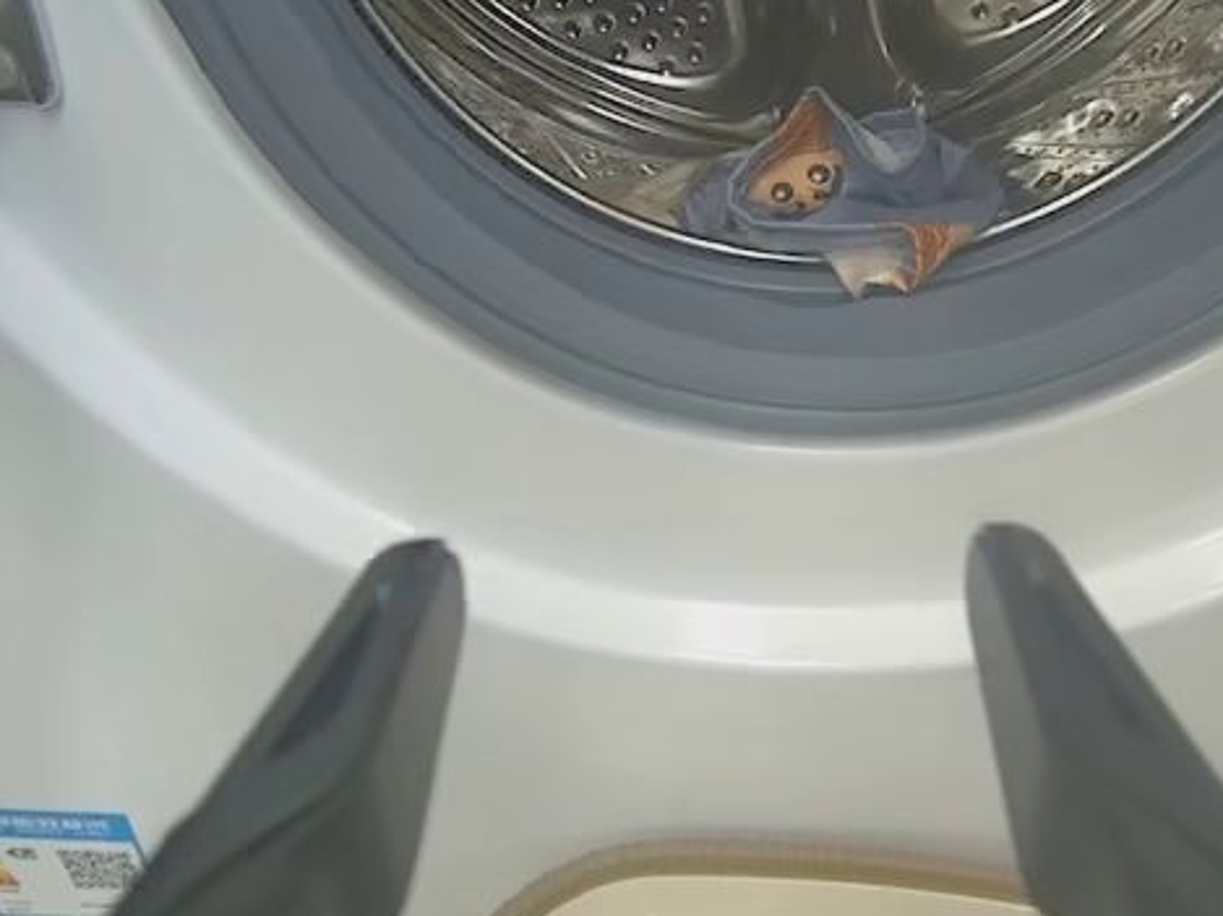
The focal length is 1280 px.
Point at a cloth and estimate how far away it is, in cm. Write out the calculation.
Pixel: (859, 191)
Edge pixels: (749, 149), (976, 236)
Size in the image = √((976 - 749)² + (236 - 149)²) = 243 px
Real size ≈ 7.8 cm
Depth = focal length × real size / size in the image = 1280 × 7.8 / 243 = 41.1 cm
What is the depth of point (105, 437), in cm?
32.4
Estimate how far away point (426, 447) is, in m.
0.35
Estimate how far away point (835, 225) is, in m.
0.40
